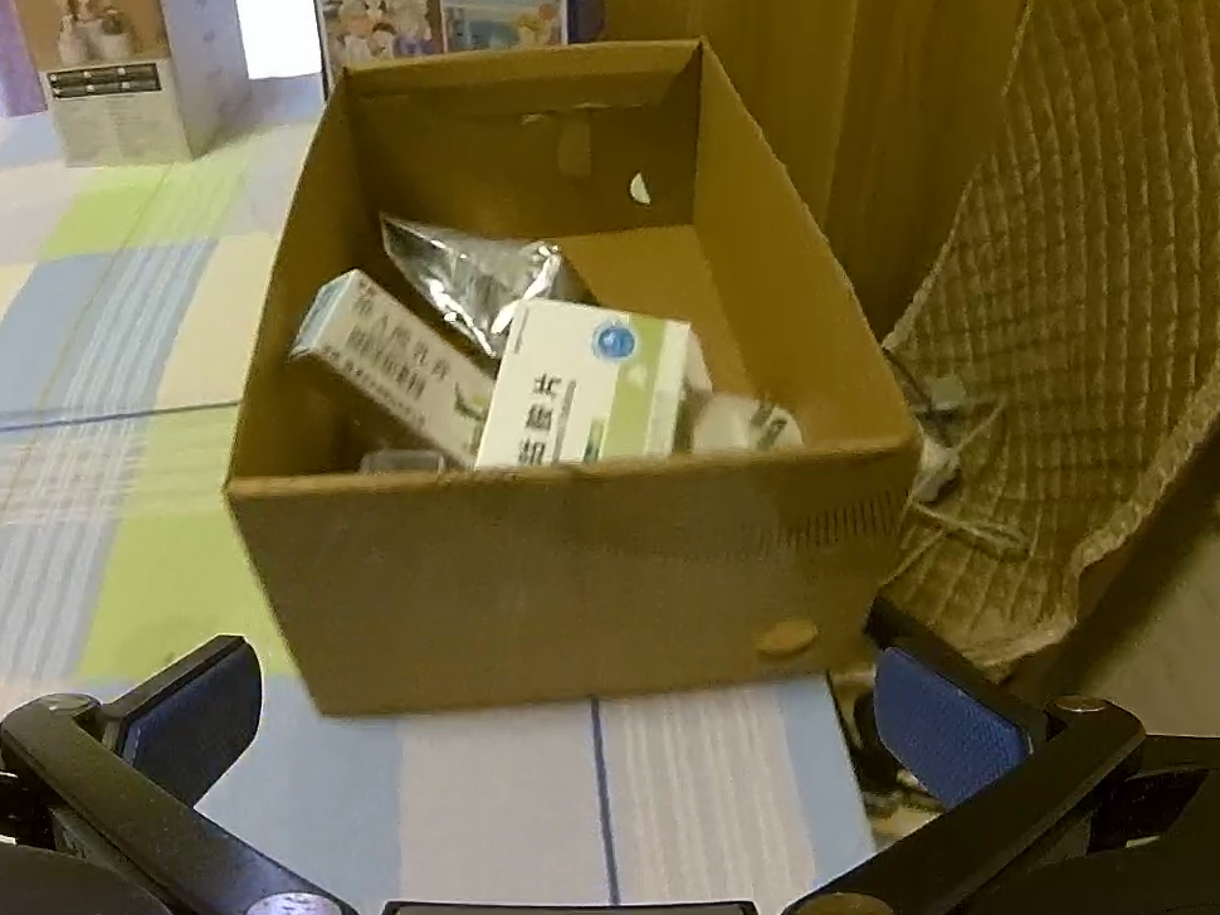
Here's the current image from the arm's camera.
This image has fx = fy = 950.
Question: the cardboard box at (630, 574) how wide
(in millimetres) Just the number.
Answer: 216

